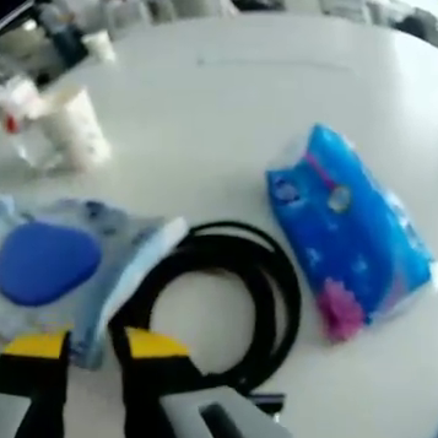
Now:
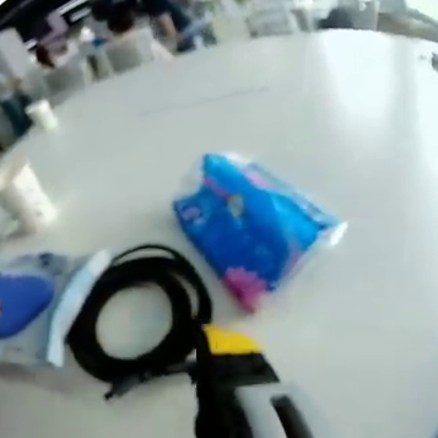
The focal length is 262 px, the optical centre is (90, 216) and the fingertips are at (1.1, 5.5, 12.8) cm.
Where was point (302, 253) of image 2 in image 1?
[412, 288]
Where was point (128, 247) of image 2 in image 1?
[211, 218]
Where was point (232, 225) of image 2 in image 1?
[334, 222]
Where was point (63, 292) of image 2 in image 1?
[123, 265]
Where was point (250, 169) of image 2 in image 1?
[357, 158]
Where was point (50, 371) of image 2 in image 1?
[94, 365]
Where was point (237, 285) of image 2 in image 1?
[334, 305]
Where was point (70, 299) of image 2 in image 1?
[129, 275]
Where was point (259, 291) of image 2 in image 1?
[357, 320]
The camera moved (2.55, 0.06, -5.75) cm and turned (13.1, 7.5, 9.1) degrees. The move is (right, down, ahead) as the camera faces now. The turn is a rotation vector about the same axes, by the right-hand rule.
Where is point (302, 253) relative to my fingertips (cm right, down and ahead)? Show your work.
Match in image 1: (412, 288)
Lens distortion: too large to triangulate
Depth ~ 11.7 cm
Right of the camera ~ 12.6 cm
Down from the camera ~ 2.2 cm
From the fingertips = (right, down, depth) - fingertips = (12.6, 2.2, 11.7) - (1.1, 5.5, 12.8) = (11.5, -3.3, -1.1) cm
Is that point where the fingertips would close? no
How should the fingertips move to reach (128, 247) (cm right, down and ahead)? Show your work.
Match in image 1: (211, 218)
Lens distortion: too large to triangulate
Depth ~ 24.4 cm
Right of the camera = (x - centre x) * depth / focal length = (128 - 90) * 24.4 / 262 = 3.5 cm
Down from the camera = (y - centre y) * depth / focal length = (247 - 216) * 24.4 / 262 = 2.9 cm
From the fingertips = (right, down, depth) - fingertips = (3.5, 2.9, 24.4) - (1.1, 5.5, 12.8) = (2.4, -2.6, 11.6) cm
Is that point where the fingertips would close? no
